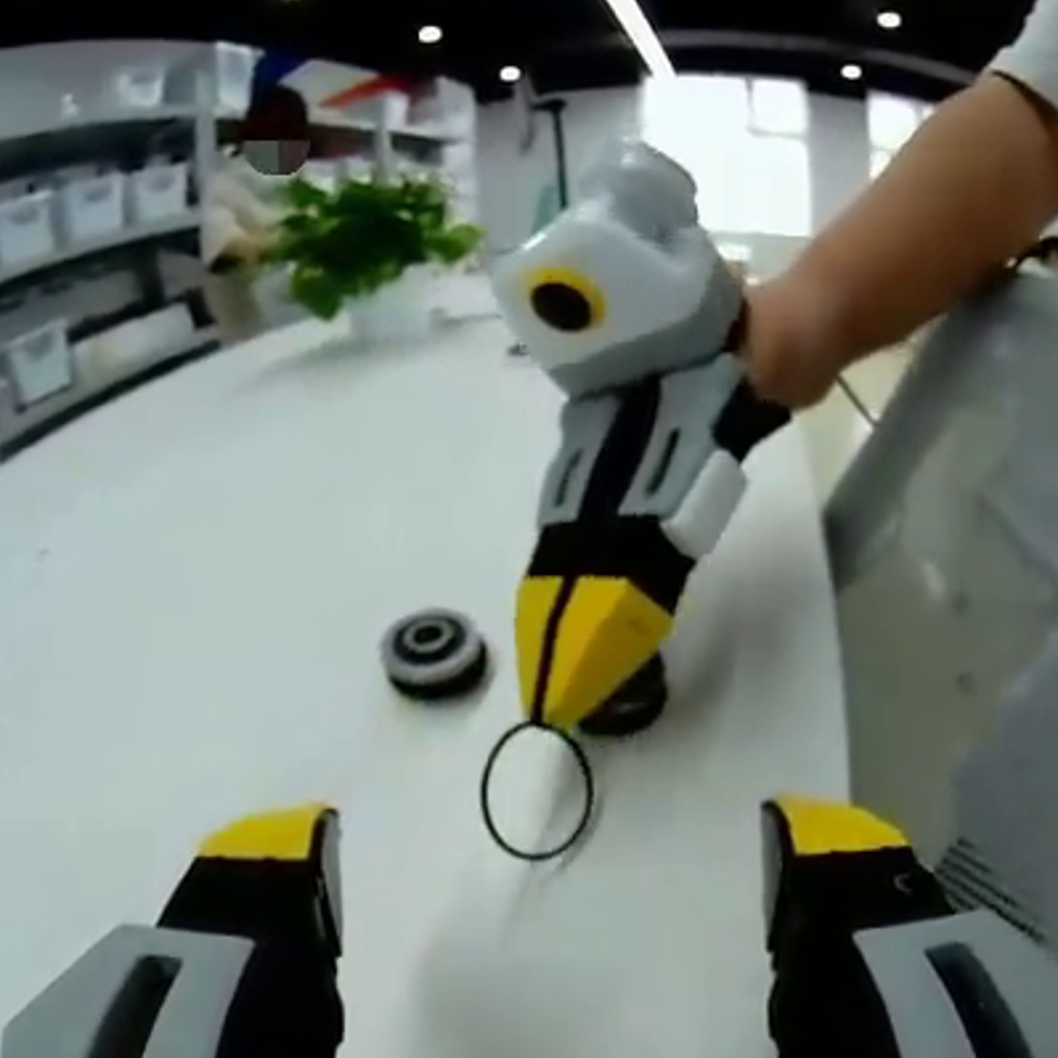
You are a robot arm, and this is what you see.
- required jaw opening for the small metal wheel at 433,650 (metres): 0.043
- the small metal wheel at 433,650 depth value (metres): 0.221
